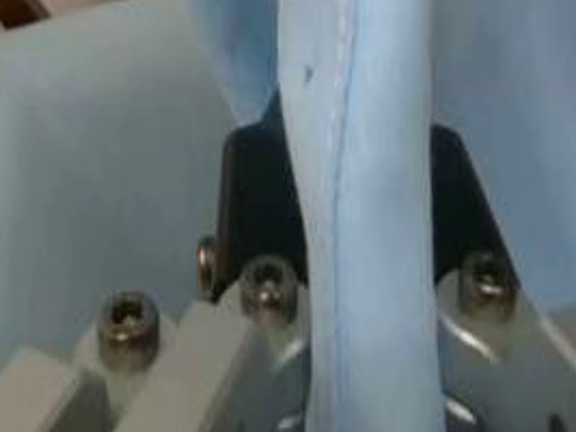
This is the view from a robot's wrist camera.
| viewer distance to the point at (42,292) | 64 cm |
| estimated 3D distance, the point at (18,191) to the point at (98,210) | 10 cm |
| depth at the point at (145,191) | 78 cm |
